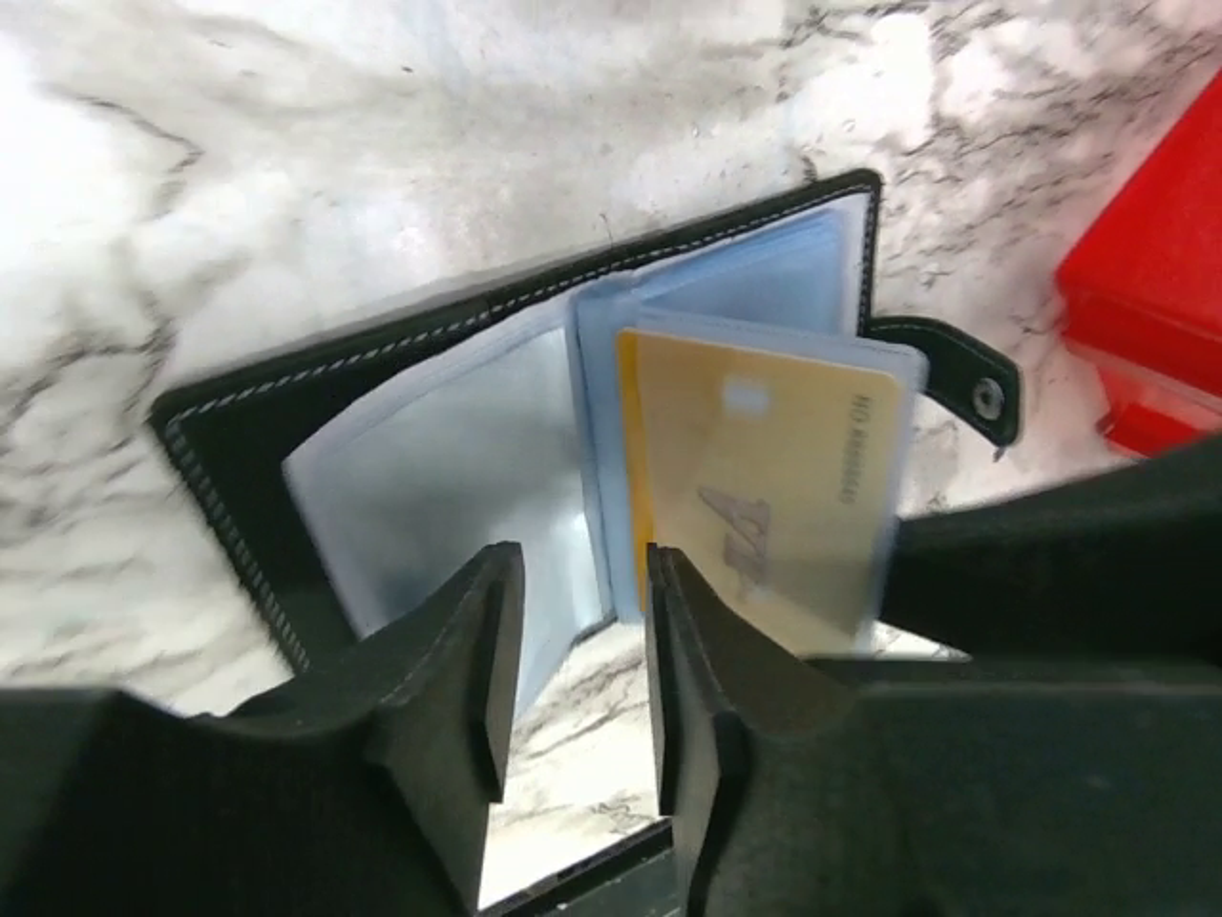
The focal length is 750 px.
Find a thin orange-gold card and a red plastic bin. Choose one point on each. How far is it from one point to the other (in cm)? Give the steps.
Thin orange-gold card: at (760, 457), depth: about 14.7 cm
Red plastic bin: at (1138, 281), depth: about 21.7 cm
Difference across the image: about 13.6 cm
Depth difference = 21.7 - 14.7 = 7.0 cm
Total distance = sqrt(difference across the image^2 + depth difference^2) = sqrt(13.6^2 + 7.0^2) = 15.3 cm
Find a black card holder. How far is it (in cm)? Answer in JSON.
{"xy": [226, 428], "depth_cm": 12.2}
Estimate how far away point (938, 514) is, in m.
0.149
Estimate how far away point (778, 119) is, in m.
0.153
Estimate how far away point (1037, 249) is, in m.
0.224
